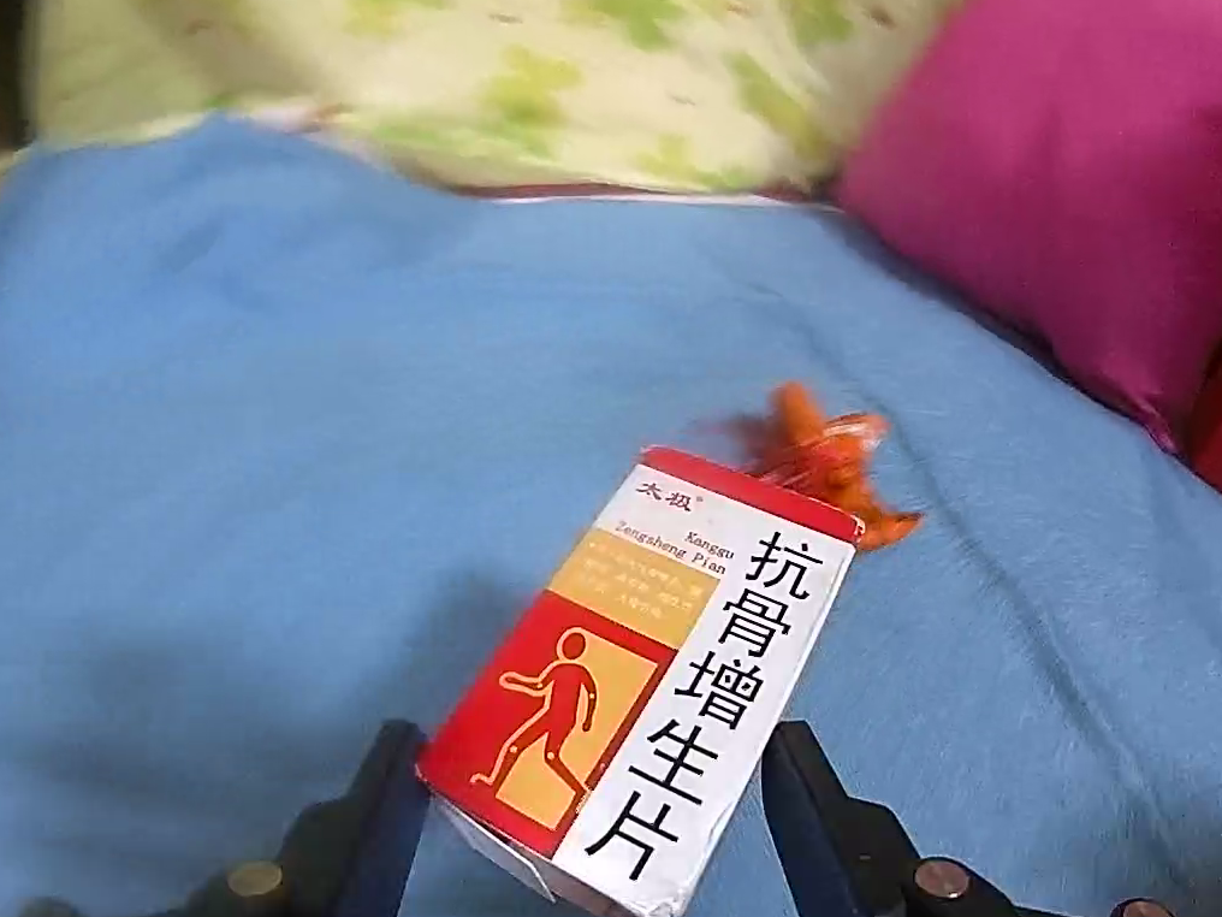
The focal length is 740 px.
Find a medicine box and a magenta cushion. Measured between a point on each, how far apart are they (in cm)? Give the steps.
Medicine box: at (652, 686), depth ≈ 12.0 cm
Magenta cushion: at (1097, 169), depth ≈ 33.0 cm
Offset across the image ≈ 39.7 cm
Depth offset = 33.0 − 12.0 = 21.0 cm
Total distance = √(offset across the image² + depth offset²) = √(39.7² + 21.0²) = 44.9 cm
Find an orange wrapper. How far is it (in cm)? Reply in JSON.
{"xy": [832, 463], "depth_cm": 25.5}
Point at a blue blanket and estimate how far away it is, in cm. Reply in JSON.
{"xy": [171, 506], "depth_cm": 25.3}
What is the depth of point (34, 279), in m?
0.328
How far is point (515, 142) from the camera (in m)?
0.591
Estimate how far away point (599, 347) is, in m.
0.354
